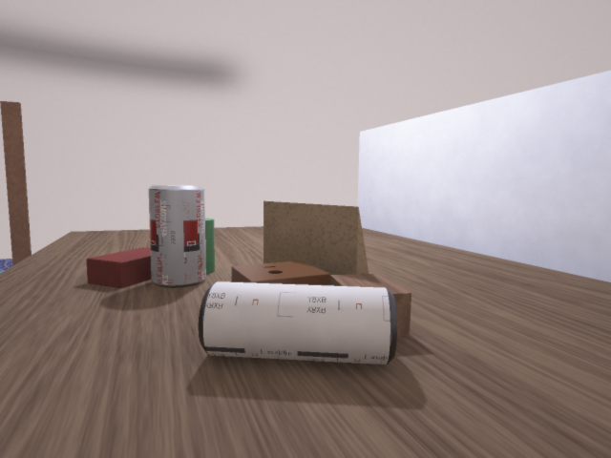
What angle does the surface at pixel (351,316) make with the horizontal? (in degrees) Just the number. 59
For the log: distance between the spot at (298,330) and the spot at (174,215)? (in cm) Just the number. 26
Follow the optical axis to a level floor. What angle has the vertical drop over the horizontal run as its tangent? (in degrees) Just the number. 7
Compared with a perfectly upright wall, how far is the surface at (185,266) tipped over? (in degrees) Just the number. 0
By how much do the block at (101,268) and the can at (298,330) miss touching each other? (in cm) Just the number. 20
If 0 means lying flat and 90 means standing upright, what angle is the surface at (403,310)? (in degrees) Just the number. 90
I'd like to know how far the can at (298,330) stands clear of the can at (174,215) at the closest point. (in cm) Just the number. 17
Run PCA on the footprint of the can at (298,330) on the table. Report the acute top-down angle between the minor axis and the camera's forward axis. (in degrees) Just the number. 5
